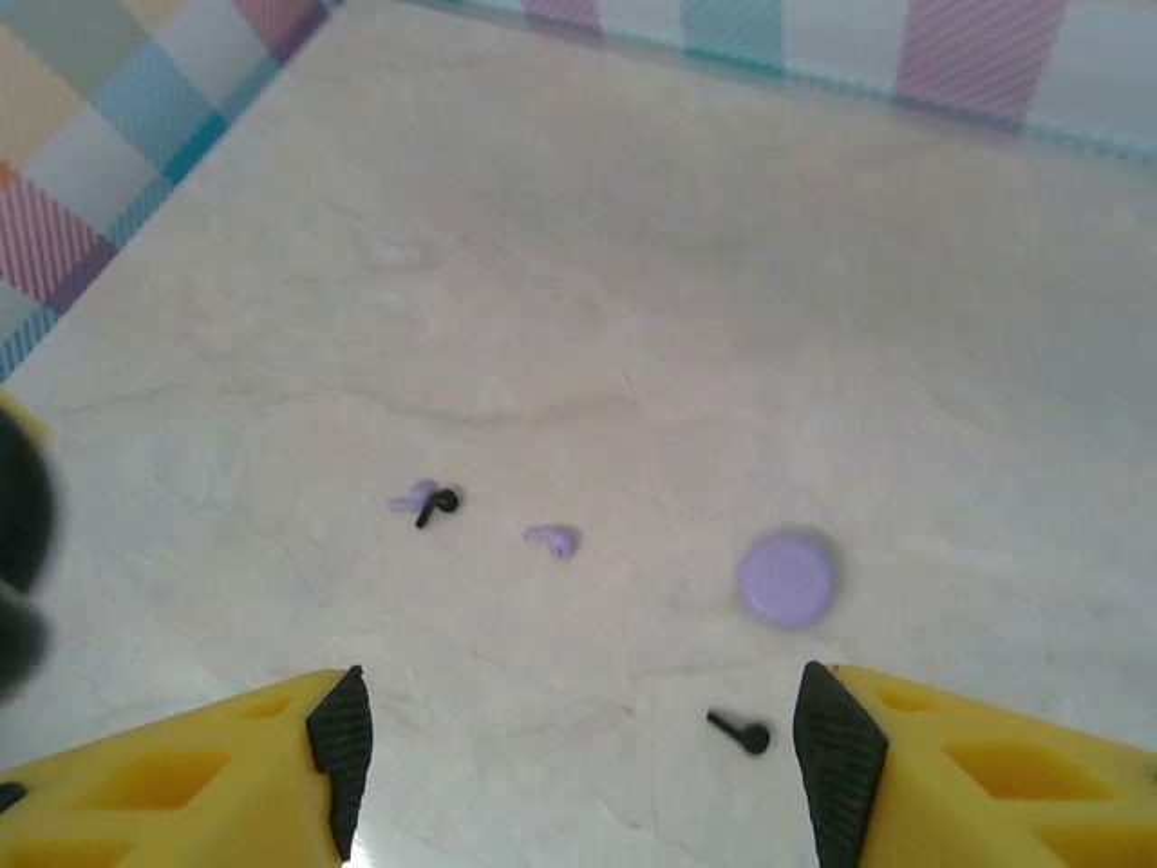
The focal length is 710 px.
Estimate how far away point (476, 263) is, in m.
0.538
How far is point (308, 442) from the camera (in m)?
0.513
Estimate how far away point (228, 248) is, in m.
0.624
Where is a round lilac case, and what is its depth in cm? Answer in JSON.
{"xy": [785, 577], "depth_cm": 36.8}
